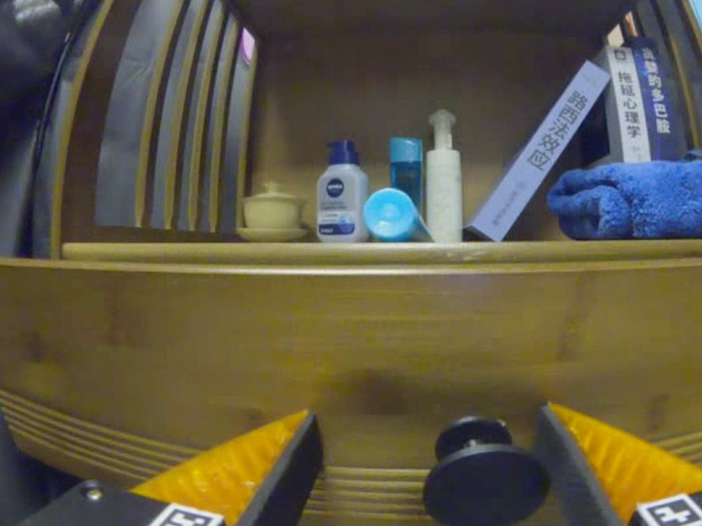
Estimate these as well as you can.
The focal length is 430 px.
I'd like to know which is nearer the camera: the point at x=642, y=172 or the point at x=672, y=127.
point at x=642, y=172

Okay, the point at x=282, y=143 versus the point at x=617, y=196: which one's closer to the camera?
point at x=617, y=196

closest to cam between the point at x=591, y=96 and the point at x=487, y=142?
point at x=591, y=96

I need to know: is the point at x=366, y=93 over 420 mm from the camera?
Yes.

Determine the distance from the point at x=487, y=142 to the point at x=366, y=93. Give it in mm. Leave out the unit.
200

